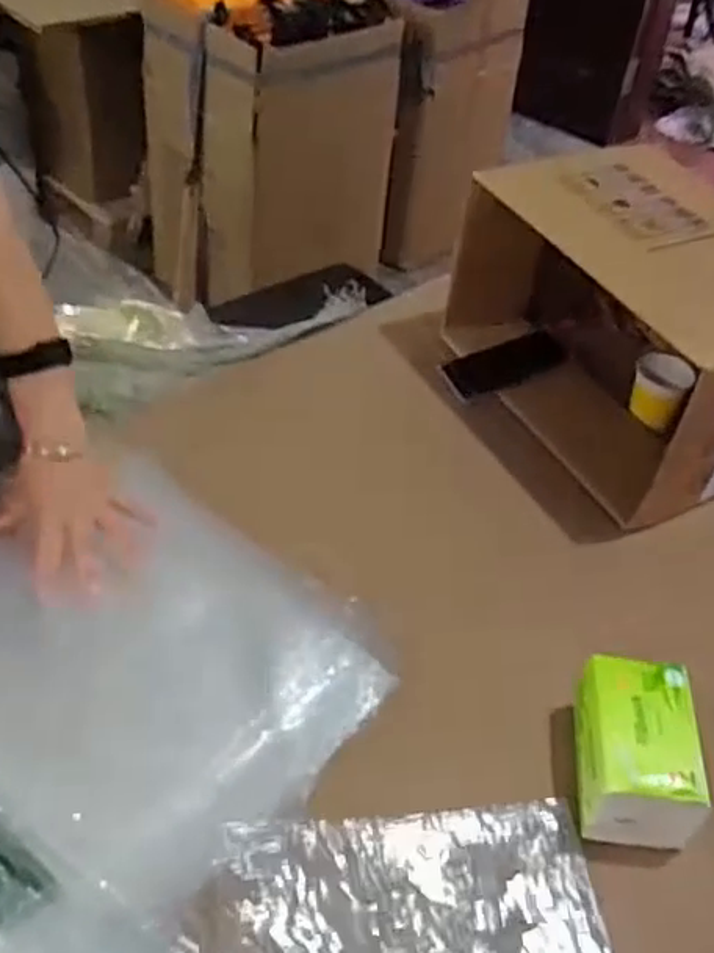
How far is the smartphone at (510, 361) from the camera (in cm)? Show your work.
Opposite edges: (449, 384), (561, 344)
True size parallel to the image plane ≈ 15.3 cm
Size in the image = √((561 − 449)² + (384 − 344)²) = 119 px
Focal length ≈ 920 px
Depth = focal length × true size / size in the image = 920 × 15.3 / 119 = 118.3 cm
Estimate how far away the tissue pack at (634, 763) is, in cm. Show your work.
Opposite edges: (642, 659), (642, 848)
True size parallel to the image plane ≈ 16.0 cm
Size in the image = 848 − 659 = 189 px
Depth = focal length × true size / size in the image = 920 × 16.0 / 189 = 77.9 cm
